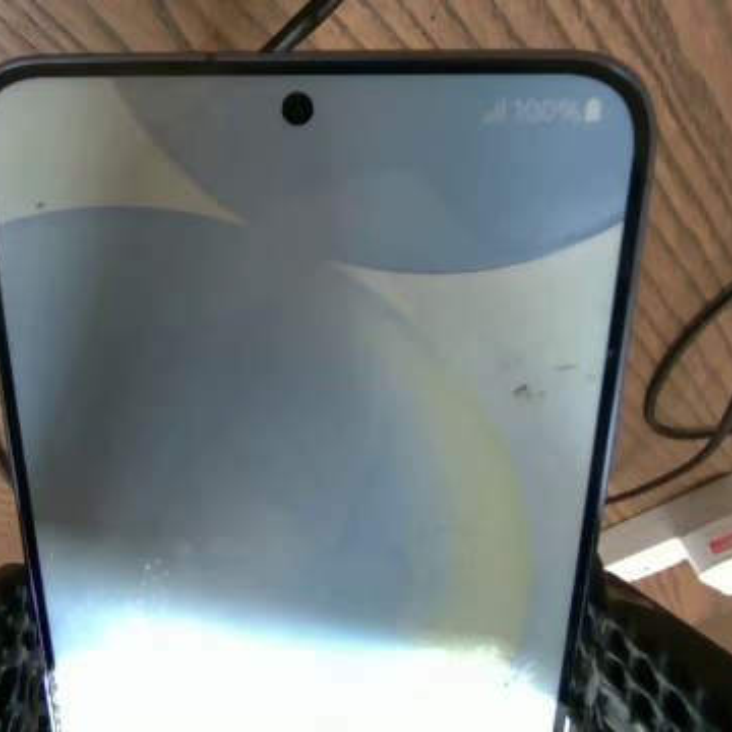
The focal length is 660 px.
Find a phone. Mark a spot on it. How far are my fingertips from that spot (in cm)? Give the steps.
Where the fingertips would meet: at (310, 601), depth ≈ 9.5 cm
Phone: at (312, 240), depth ≈ 6.8 cm
Forward = object depth - fingertip depth = 6.8 - 9.5 = -2.7 cm
Right of the fingertips ≈ 0.0 cm
Down from the fingertips ≈ -4.7 cm
Distance = √(forward² + right² + down²) = √((-2.7)² + 0.0² + (-4.7)²) = 5.4 cm
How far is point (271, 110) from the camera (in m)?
0.064
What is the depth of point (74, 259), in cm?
7.0
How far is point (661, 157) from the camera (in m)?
0.214
